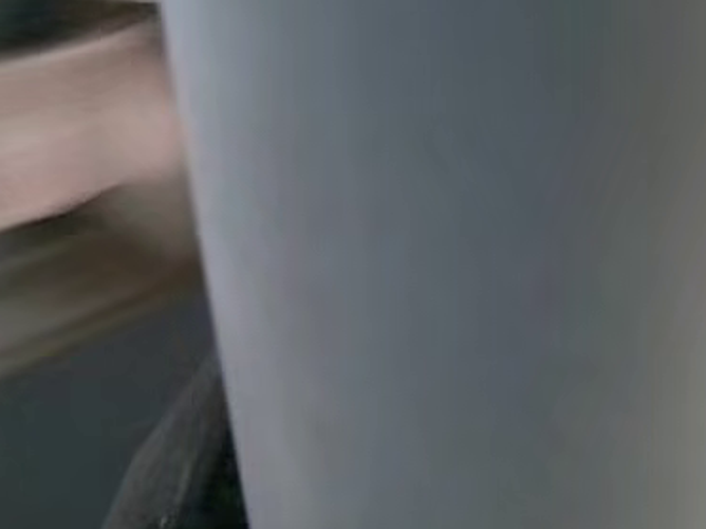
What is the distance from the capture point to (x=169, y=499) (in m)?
0.07

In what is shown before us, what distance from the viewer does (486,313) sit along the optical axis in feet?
0.17

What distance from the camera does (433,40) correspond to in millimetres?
47

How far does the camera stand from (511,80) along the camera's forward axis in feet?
0.15

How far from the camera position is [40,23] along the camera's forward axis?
84.4cm

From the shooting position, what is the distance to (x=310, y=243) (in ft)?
0.18

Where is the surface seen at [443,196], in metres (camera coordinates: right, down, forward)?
(0.006, -0.005, 0.051)

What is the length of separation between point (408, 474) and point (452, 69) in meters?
0.03

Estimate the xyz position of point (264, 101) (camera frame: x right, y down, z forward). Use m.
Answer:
(-0.006, -0.012, 0.054)

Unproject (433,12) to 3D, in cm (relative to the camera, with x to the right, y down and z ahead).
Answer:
(0.5, -1.6, 4.6)

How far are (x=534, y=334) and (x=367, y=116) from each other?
0.02m

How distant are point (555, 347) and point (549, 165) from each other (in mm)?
13

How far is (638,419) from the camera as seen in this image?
5.5cm

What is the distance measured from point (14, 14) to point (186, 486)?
2.961ft

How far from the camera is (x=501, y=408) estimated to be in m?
0.06

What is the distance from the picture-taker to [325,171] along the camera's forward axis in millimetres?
53

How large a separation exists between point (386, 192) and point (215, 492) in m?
0.03
